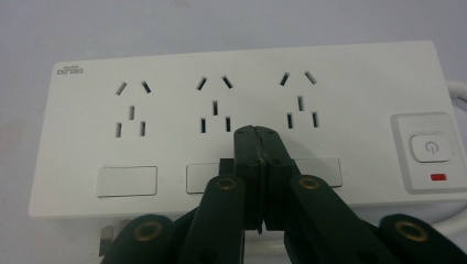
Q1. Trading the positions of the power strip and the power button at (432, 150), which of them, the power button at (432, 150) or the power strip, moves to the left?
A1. the power button

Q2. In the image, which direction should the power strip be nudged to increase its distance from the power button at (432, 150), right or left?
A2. left

